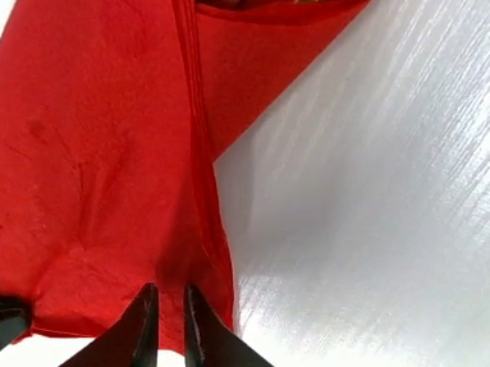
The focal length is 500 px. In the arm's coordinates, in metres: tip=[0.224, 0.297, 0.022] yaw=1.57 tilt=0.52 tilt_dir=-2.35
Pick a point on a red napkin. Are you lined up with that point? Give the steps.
Red napkin: at (119, 85)
Where the gripper would land: (169, 293)
Offset right in the picture ≈ -0.009 m
Offset up in the picture ≈ 0.062 m
Picture right, in the arm's axes = (cos(yaw), sin(yaw)) = (cos(1.57), sin(1.57)) = (0.001, 1.000)
Picture up, in the arm's axes = (-sin(yaw), cos(yaw)) = (-1.000, 0.001)
Move = offset right × picture right + offset up × picture up = -0.009 × (0.001, 1.000) + 0.062 × (-1.000, 0.001) = (-0.062, -0.009) m
Target = tip + move = (0.224, 0.297) + (-0.062, -0.009) = (0.162, 0.288) m
Distance to move = √((-0.062)² + (-0.009)²) = 0.063 m
Lined up (within 0.02 m)? 0.063 ≥ 0.02, so no
